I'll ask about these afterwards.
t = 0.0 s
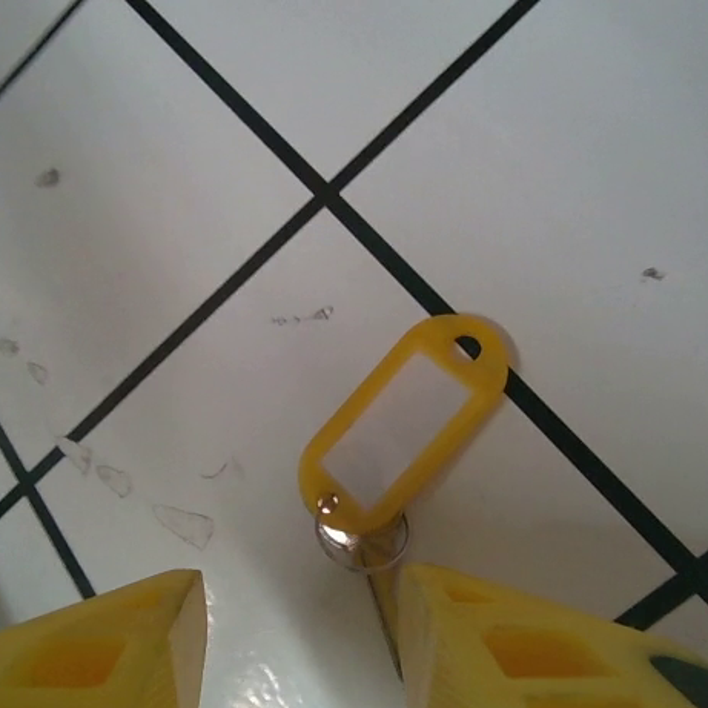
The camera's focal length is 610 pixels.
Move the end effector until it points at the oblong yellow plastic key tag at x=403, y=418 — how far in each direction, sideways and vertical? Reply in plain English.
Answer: The sideways and vertical offset from the gripper's axis to the oblong yellow plastic key tag at x=403, y=418 is 0.8 in to the right and 0.4 in up.
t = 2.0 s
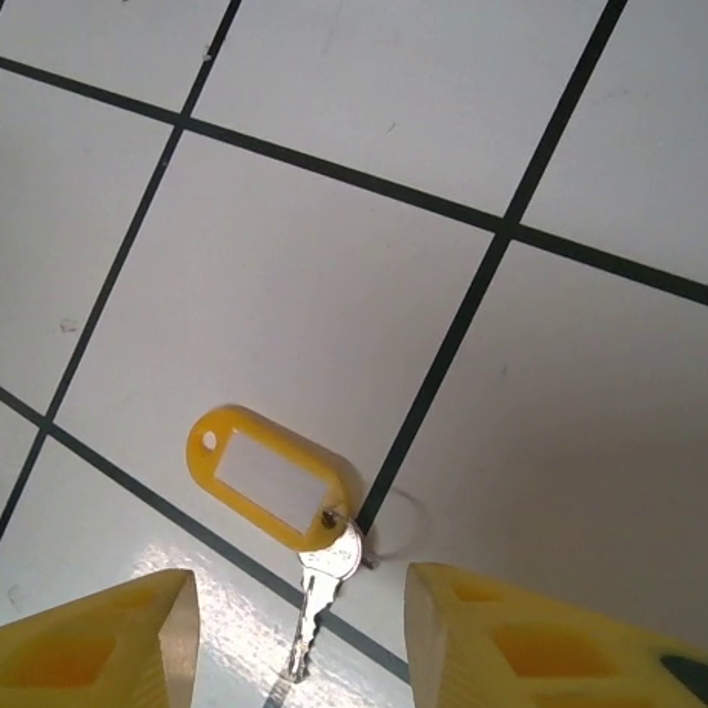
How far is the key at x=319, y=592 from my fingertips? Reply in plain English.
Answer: Right now, the key at x=319, y=592 is 2.1 in from the gripper tips.
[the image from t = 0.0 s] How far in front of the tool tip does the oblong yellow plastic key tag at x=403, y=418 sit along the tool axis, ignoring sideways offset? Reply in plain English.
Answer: Ignoring sideways offset, the oblong yellow plastic key tag at x=403, y=418 is ahead of the fingertips along the tool axis by 1.4 in.
